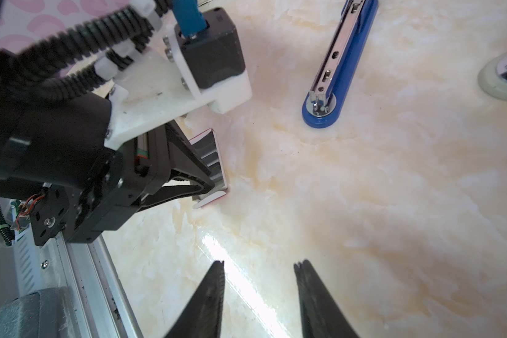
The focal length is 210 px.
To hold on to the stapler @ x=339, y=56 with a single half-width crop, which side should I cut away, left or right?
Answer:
left
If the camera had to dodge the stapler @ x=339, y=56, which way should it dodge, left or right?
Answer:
left
